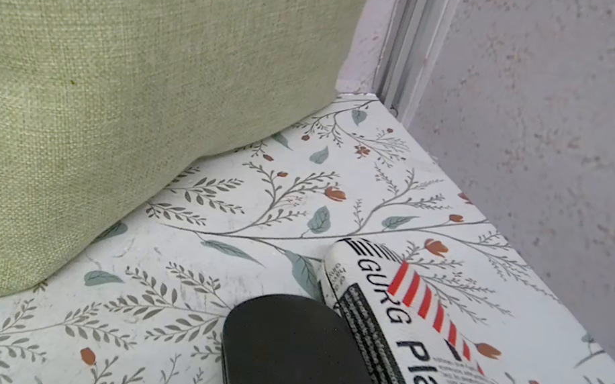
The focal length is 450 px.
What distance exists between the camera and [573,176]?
1.311 ft

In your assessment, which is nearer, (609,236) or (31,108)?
(31,108)

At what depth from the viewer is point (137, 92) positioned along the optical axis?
0.671 feet

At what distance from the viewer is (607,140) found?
1.236ft

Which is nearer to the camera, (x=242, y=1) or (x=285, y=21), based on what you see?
(x=242, y=1)

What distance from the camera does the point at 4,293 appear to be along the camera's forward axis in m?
0.217

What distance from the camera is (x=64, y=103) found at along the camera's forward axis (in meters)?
0.180

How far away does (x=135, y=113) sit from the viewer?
0.211 metres

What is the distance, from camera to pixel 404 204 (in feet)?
1.249

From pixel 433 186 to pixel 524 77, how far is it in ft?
0.386

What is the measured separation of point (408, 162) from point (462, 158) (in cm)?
9.2

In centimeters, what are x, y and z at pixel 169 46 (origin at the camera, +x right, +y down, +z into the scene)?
(-6.7, -6.6, 20.9)

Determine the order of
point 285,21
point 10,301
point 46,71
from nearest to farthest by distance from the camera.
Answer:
1. point 46,71
2. point 10,301
3. point 285,21

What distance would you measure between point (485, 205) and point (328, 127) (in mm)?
156

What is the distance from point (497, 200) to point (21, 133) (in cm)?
40.5

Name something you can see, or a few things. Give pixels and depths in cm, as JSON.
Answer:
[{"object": "white printed pack", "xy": [409, 344], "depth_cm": 22.8}]

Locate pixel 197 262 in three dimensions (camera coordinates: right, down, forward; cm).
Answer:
(-7.1, 4.2, 28.0)

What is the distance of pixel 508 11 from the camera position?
449 millimetres
